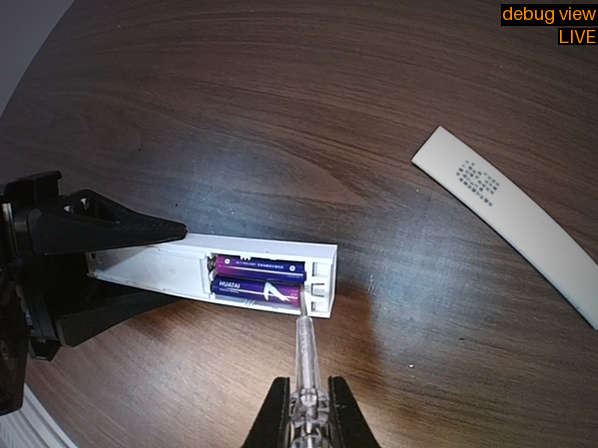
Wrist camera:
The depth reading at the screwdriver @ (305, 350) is 0.10 metres.
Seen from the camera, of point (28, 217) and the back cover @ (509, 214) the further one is the back cover @ (509, 214).
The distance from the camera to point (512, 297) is 0.14 metres.
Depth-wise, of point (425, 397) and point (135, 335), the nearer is point (425, 397).
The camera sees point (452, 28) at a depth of 0.19 metres.
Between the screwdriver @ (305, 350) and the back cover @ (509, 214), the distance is 0.13 metres.
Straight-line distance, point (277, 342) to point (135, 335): 0.10 metres.
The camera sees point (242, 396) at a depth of 0.16 metres.
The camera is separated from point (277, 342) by 0.16 metres.
